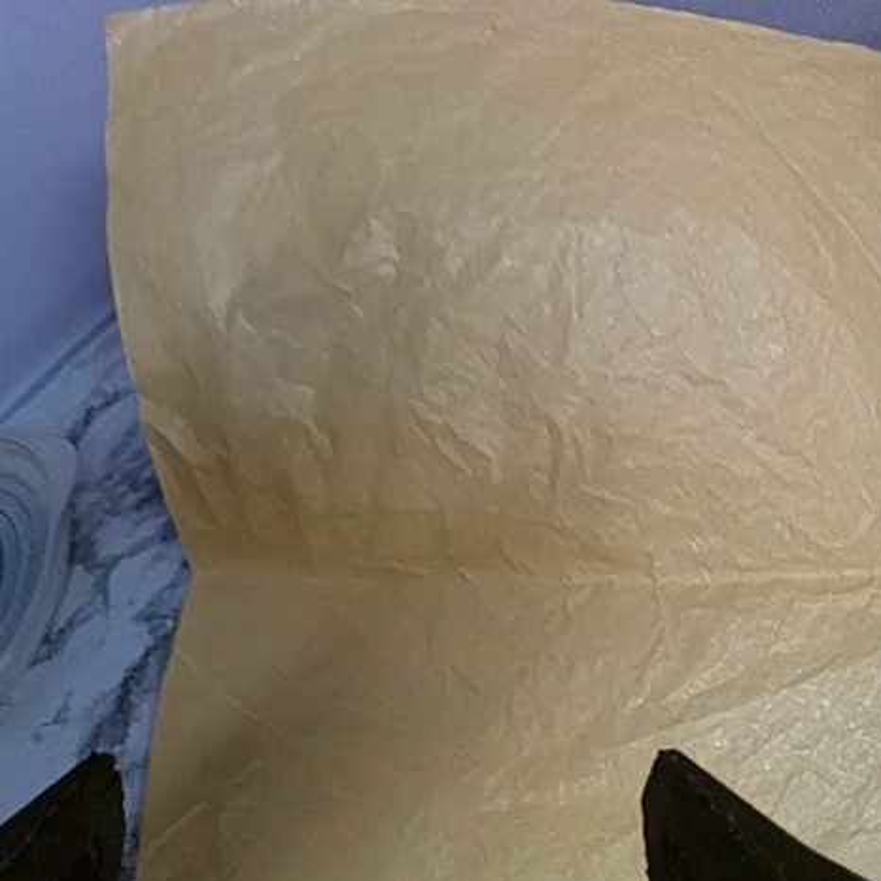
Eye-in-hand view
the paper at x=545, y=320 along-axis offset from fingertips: 166 millimetres
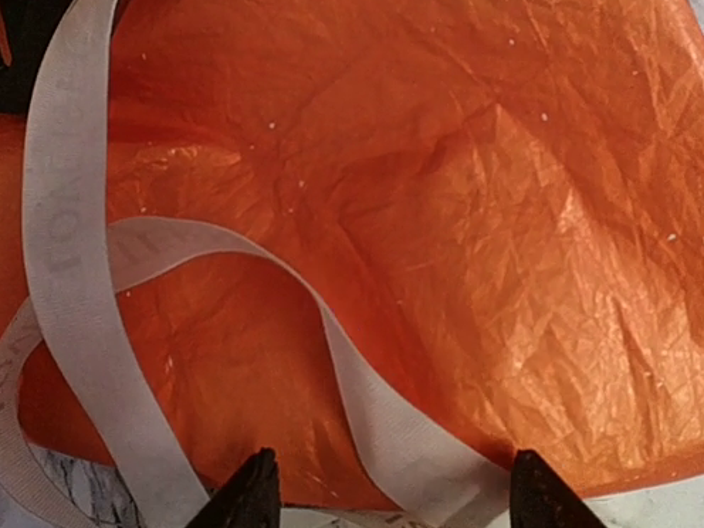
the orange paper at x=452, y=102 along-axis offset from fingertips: 46 millimetres
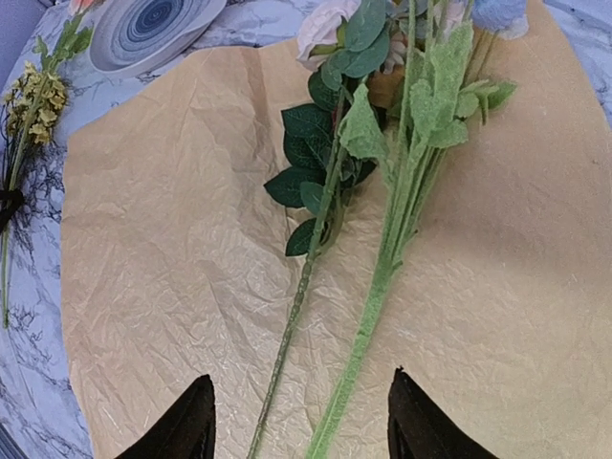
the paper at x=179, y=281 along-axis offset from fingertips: 138 millimetres
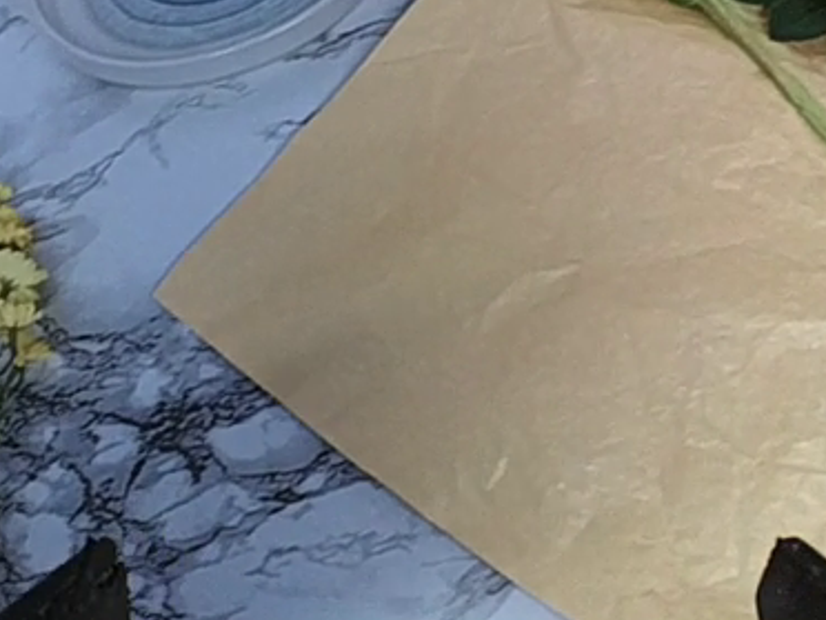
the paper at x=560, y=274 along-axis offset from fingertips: 162 millimetres
